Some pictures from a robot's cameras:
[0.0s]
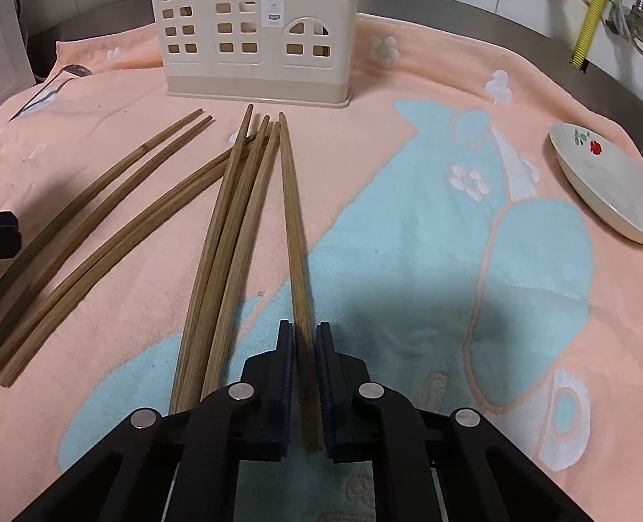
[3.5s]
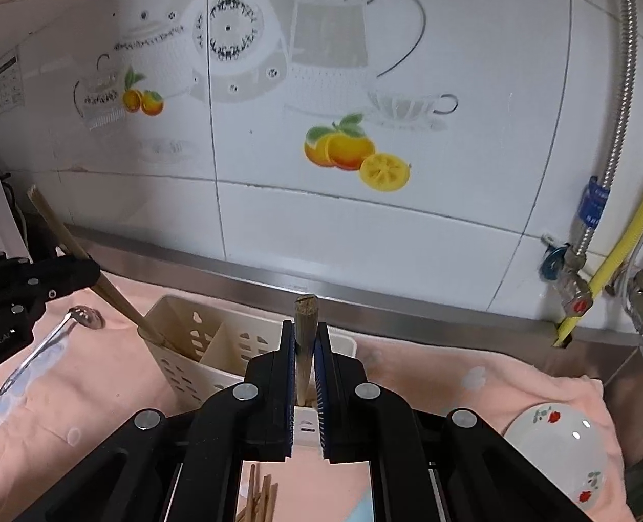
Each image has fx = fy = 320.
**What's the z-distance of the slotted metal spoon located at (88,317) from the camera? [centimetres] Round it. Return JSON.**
{"answer_cm": 39}

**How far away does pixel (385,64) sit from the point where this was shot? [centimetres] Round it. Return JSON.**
{"answer_cm": 22}

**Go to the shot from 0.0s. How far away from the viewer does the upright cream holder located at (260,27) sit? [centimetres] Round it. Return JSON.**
{"answer_cm": 20}

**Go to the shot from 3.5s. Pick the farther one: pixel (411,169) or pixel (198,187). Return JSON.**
{"answer": "pixel (198,187)"}

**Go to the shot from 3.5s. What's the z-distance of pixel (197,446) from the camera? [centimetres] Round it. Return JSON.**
{"answer_cm": 6}

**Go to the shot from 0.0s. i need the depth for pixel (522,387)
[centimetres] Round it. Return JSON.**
{"answer_cm": 12}

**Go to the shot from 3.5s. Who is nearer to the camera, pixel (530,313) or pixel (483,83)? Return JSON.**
{"answer": "pixel (483,83)"}

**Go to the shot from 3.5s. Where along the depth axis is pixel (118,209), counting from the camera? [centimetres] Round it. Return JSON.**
{"answer_cm": 38}

